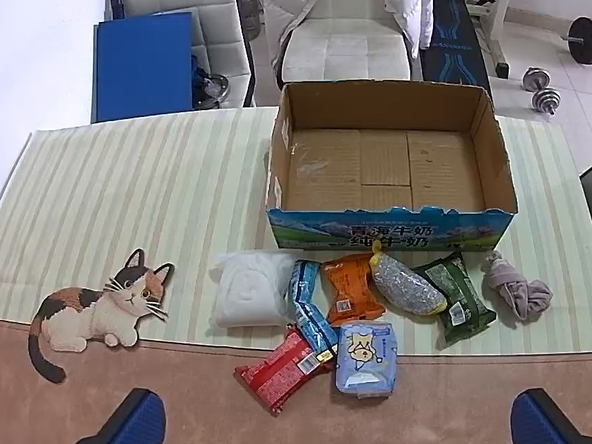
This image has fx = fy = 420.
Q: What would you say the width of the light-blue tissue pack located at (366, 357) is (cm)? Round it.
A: ~7 centimeters
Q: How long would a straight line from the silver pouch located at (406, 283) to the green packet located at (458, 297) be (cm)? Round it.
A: ~7 centimeters
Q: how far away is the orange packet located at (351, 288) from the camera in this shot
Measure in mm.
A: ~551 millimeters
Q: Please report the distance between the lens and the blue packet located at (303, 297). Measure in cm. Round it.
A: ~54 centimeters
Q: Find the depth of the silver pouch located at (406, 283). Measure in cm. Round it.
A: ~54 centimeters
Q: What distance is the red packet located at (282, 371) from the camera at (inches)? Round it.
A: ~20 inches
